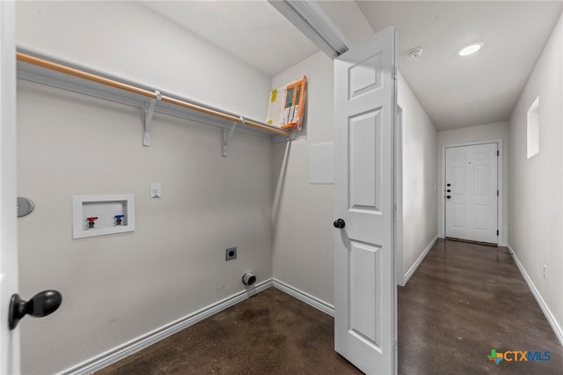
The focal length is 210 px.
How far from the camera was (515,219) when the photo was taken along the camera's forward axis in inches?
132

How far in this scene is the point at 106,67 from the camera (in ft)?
4.55

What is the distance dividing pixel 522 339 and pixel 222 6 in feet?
11.1

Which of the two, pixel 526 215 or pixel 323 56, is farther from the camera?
pixel 526 215

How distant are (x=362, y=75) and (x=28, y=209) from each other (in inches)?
80.3

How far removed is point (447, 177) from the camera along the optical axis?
4.71 m

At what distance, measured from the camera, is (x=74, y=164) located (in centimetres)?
127

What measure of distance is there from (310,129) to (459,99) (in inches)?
107

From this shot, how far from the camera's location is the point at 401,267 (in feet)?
7.88

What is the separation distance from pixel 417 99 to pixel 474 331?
2900mm

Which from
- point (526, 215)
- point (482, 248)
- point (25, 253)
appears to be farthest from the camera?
point (482, 248)

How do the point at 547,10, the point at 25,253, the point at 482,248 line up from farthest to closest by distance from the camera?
the point at 482,248 → the point at 547,10 → the point at 25,253

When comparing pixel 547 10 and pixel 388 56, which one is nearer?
pixel 388 56

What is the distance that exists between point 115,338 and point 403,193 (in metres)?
2.82

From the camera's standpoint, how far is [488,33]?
185 centimetres

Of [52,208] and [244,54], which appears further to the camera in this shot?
[244,54]

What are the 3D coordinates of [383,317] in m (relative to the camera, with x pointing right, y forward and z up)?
(0.59, 1.21, -0.74)

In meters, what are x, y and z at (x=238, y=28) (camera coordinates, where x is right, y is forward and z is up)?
(-0.36, 1.77, 1.33)

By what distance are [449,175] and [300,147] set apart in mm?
4343

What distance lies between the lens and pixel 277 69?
231cm

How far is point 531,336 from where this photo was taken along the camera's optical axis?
164 centimetres

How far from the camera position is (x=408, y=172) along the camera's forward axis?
2.63 m

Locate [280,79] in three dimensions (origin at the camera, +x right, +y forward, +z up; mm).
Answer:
(-15, 2381, 1215)
